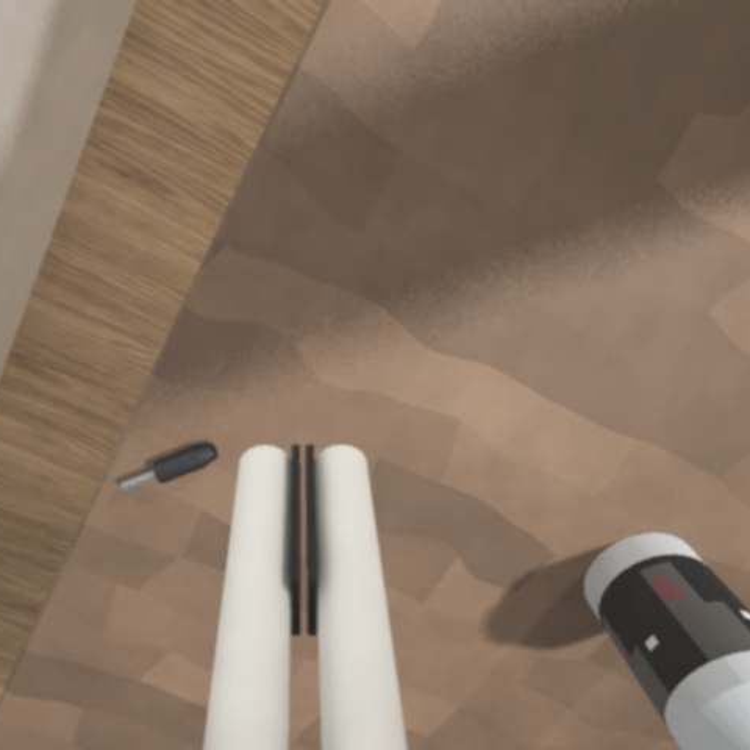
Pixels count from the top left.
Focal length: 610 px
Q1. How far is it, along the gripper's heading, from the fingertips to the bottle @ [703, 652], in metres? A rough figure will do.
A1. 0.06 m

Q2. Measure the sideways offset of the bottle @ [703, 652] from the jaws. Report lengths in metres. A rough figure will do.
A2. right by 0.15 m

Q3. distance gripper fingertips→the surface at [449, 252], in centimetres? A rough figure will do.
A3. 15 cm

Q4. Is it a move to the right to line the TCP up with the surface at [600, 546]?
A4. yes

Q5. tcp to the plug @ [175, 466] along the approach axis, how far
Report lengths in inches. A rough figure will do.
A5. 4 in

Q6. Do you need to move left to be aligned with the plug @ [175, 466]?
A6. yes

